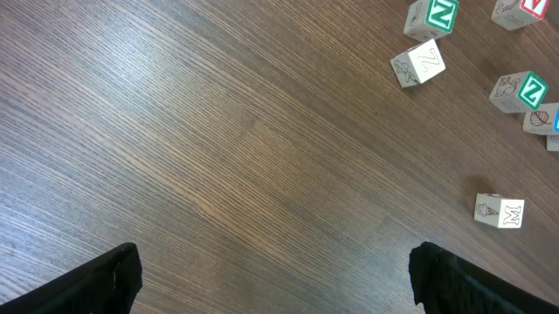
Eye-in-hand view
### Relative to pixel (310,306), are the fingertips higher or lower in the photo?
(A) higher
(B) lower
(A)

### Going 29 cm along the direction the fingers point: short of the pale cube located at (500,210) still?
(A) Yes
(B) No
(B)

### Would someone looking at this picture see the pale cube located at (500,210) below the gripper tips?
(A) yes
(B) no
(B)

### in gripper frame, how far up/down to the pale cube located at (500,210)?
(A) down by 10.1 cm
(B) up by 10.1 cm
(A)

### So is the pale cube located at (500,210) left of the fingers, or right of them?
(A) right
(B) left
(A)

